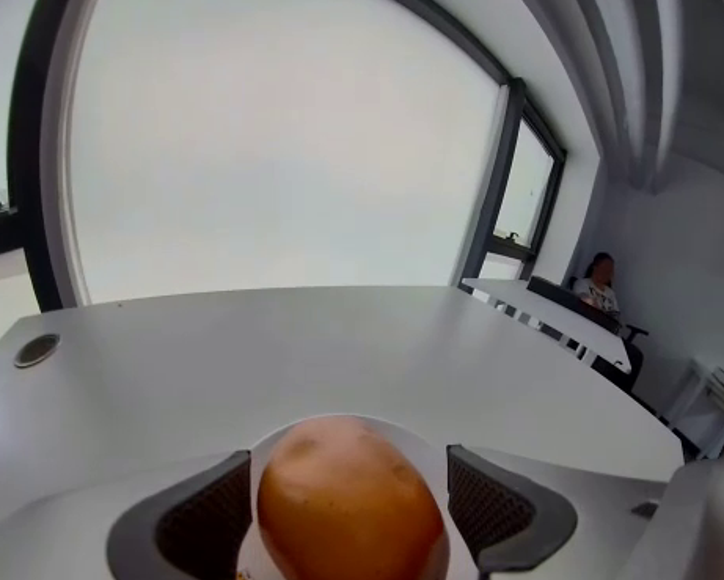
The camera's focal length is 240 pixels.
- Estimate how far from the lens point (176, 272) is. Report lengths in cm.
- Roughly 56.4 cm from the viewpoint.
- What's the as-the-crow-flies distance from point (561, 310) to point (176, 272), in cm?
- 135.1 cm
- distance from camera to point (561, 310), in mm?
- Its depth is about 815 mm.
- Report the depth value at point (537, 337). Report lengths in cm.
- Around 45.5 cm.
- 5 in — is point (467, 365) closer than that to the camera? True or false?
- False
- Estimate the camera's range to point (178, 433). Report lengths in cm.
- I'd say 13.5 cm.
